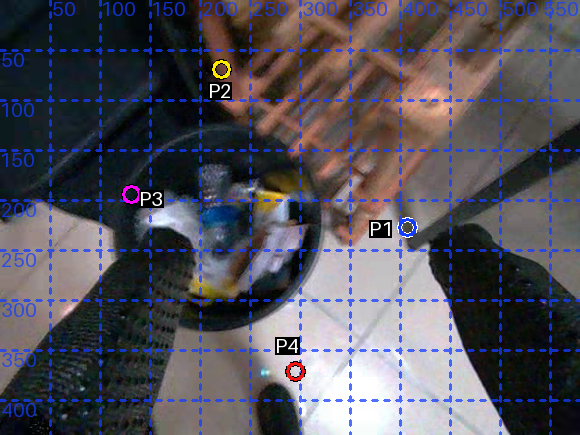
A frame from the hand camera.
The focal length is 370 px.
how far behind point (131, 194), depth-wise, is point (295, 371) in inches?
5.7 inches
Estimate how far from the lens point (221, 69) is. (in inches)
15.8 inches
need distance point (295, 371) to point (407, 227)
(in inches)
12.3 inches
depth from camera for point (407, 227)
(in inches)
25.5 inches
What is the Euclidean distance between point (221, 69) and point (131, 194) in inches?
7.7 inches
